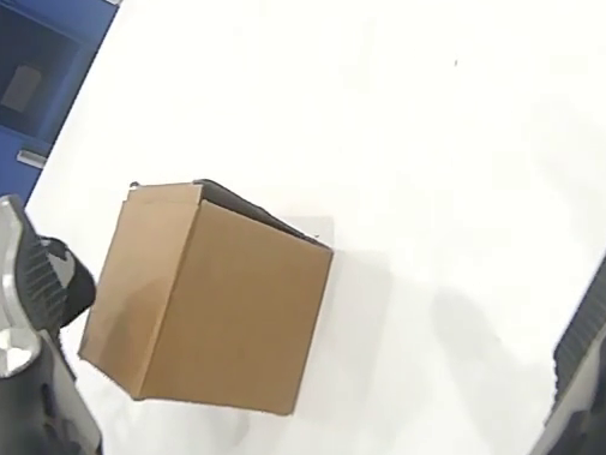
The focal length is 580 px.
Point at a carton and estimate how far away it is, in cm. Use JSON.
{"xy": [215, 301], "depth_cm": 24.1}
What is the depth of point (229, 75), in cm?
43.6
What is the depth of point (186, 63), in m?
0.506
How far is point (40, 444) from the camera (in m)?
0.070
